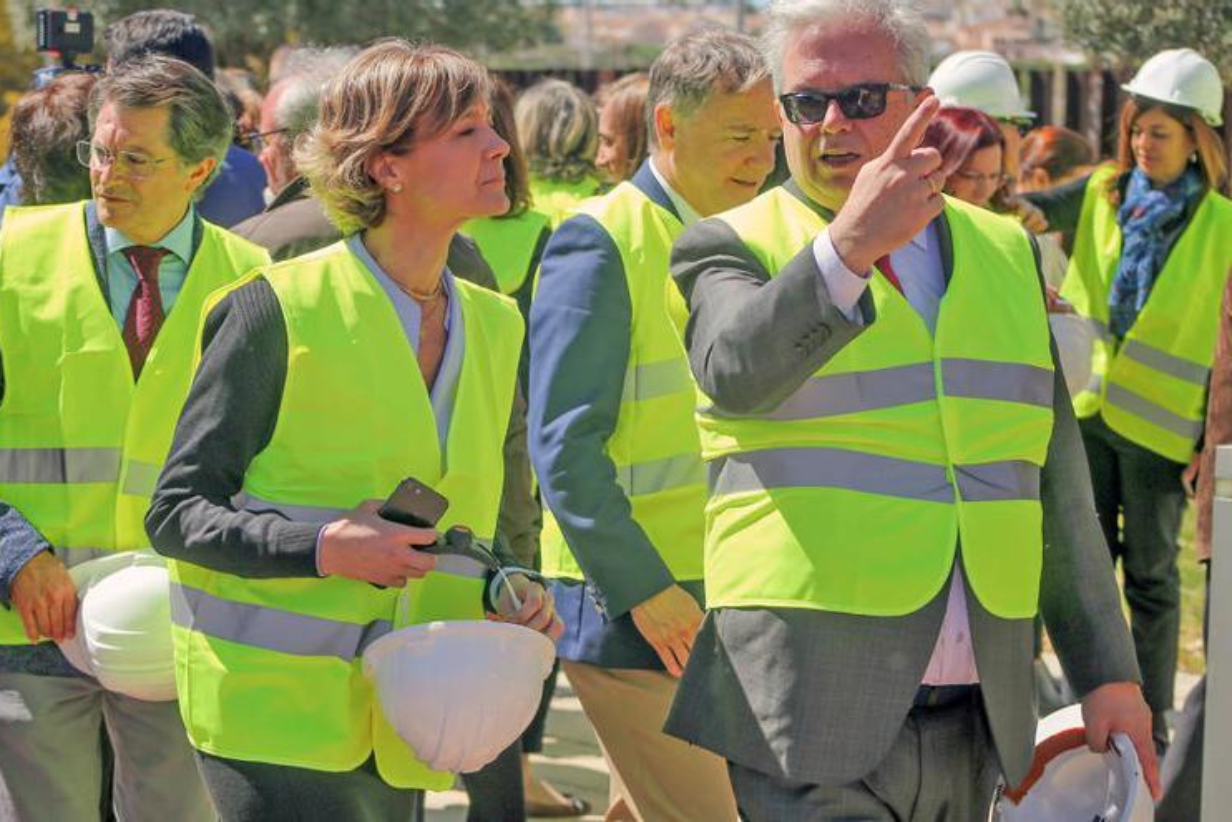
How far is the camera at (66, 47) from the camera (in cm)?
634.0
